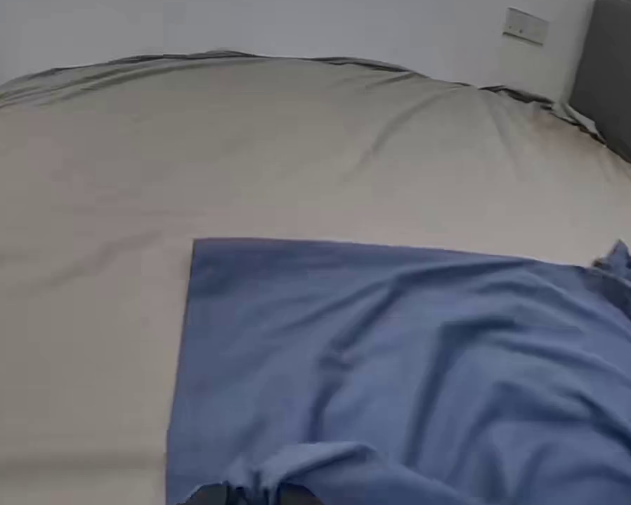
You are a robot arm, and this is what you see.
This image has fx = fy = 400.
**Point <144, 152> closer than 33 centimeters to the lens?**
Nope

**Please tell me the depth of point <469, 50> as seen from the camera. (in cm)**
Estimated at 118.8 centimeters.

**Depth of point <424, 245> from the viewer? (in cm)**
Approximately 43.9 centimeters.

